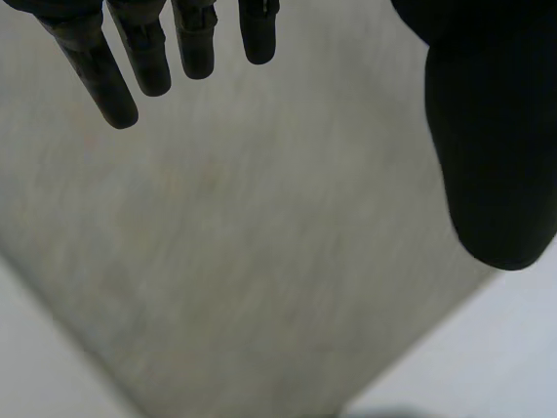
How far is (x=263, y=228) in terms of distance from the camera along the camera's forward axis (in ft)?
1.911

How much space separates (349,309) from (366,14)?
0.459 metres

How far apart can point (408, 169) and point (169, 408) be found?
519mm

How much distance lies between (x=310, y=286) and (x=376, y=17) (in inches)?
16.98

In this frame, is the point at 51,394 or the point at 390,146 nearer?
the point at 51,394

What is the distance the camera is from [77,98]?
559mm

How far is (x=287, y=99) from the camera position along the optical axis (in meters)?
0.587

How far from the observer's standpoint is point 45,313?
545mm

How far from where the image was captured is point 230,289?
0.578m

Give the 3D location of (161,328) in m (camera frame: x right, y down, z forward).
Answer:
(-0.176, 0.180, 0.568)

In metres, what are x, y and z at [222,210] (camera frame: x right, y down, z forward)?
(-0.084, 0.002, 0.577)

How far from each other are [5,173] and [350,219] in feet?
1.697

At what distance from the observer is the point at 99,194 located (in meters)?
0.561

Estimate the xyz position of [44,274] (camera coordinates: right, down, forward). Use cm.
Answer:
(-34.5, 9.7, 55.4)

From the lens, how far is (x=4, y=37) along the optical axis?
0.549 metres

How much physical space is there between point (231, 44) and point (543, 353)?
0.565 meters

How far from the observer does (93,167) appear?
1.839 feet

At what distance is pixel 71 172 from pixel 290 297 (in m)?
0.375

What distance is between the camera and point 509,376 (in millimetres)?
417

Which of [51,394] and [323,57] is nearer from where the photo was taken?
[51,394]
